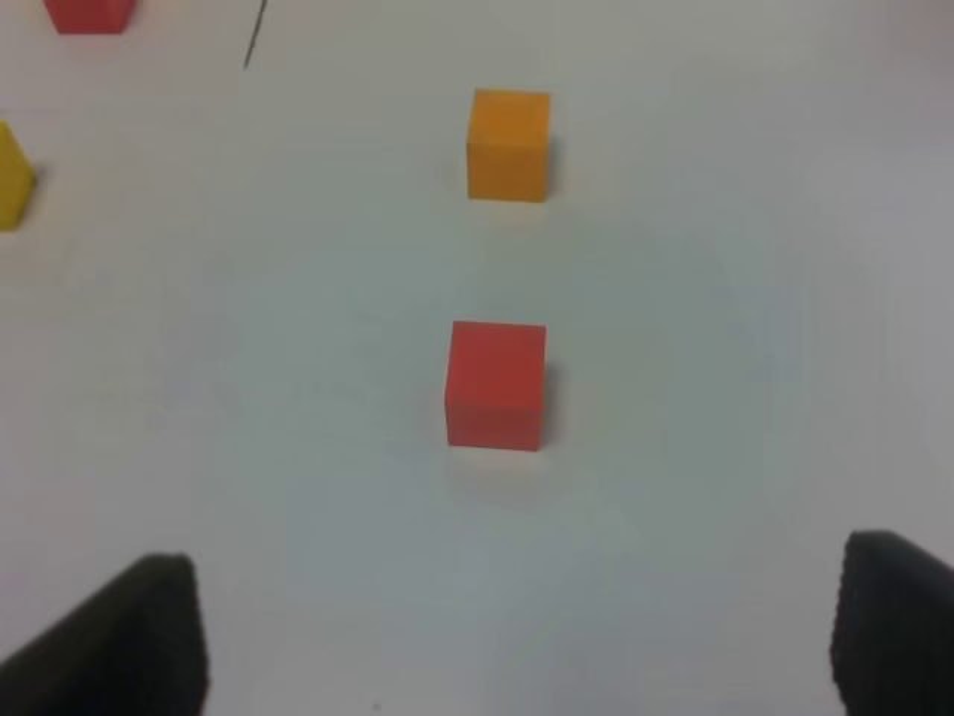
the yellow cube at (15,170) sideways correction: Left 23.0 cm.
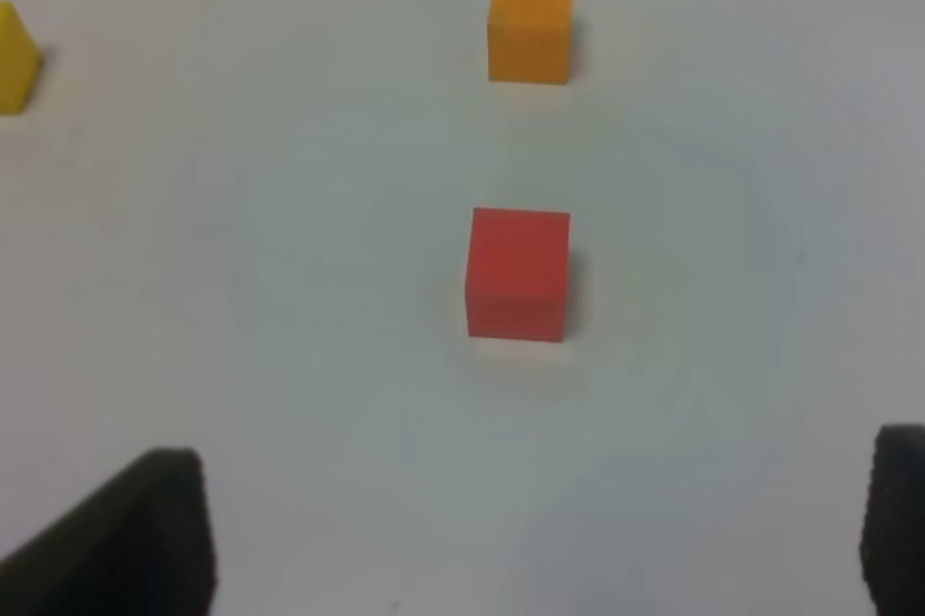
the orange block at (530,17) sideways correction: Right 2.4 cm.
